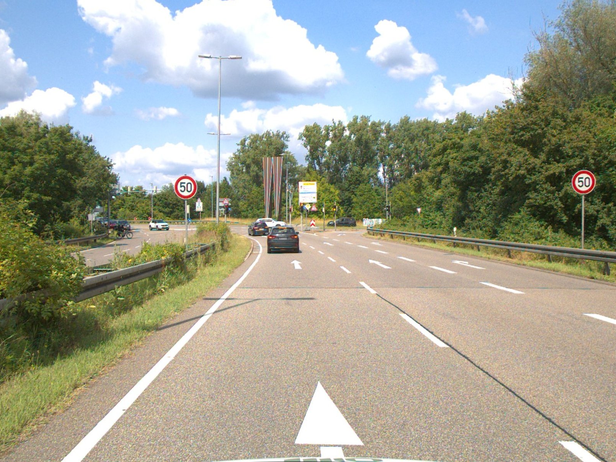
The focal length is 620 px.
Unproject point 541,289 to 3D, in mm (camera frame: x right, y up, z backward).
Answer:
(5749, -1368, -15395)

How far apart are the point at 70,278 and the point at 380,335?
4251 mm

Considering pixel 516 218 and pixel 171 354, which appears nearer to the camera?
pixel 171 354

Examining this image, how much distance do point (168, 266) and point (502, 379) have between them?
9.93 metres

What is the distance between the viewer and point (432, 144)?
7574cm

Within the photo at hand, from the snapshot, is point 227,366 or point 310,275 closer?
point 227,366

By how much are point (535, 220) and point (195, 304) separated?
976 inches

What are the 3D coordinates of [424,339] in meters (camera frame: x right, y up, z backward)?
(1.60, -1.41, -8.54)

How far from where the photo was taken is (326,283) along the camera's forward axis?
16716 millimetres

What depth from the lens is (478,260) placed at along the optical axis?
87.3 ft

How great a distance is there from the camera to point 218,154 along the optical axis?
34.2m

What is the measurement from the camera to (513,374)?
6.54m

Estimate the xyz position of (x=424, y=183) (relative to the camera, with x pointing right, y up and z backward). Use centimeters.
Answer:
(1254, 489, -6740)

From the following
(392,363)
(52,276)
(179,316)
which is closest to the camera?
(52,276)

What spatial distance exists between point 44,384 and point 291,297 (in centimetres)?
821

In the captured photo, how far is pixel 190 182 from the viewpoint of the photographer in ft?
67.2

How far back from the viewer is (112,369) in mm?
6565

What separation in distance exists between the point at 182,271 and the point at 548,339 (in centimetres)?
1018

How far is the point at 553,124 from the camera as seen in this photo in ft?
106

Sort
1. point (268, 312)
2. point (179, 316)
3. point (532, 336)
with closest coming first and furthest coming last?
point (532, 336)
point (179, 316)
point (268, 312)

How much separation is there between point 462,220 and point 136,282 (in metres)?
35.5

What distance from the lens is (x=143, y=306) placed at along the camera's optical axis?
1136 centimetres

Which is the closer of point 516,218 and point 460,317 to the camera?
point 460,317
